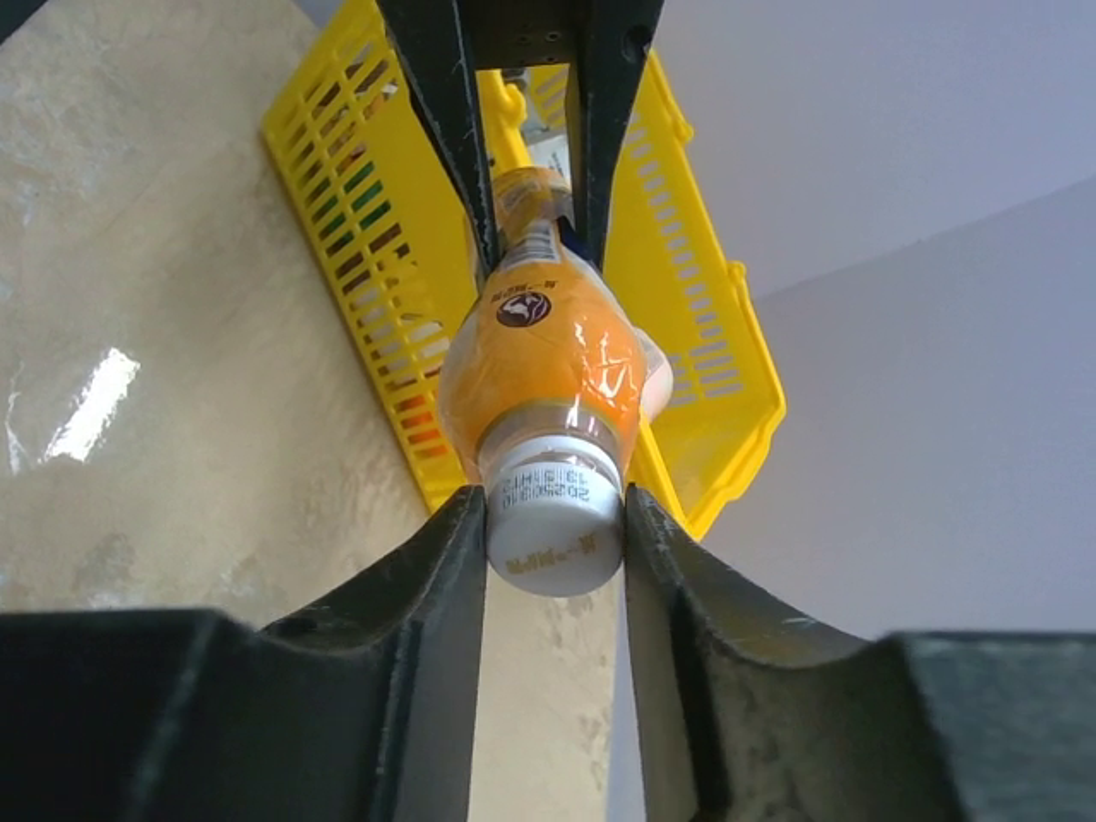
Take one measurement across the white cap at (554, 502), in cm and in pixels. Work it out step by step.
Actual size ≈ 3.4 cm
Edges: (554, 435), (554, 595)
Size in pixels = 595 - 435 = 160 px
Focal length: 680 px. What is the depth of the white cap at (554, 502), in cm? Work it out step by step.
Distance from the camera = focal length × actual size / size in pixels = 680 × 3.4 / 160 = 14.4 cm
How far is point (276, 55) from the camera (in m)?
0.575
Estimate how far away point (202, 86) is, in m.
0.507
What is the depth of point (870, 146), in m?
0.715
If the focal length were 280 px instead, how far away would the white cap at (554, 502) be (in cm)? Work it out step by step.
Distance from the camera = focal length × actual size / size in pixels = 280 × 3.4 / 160 = 6.0 cm
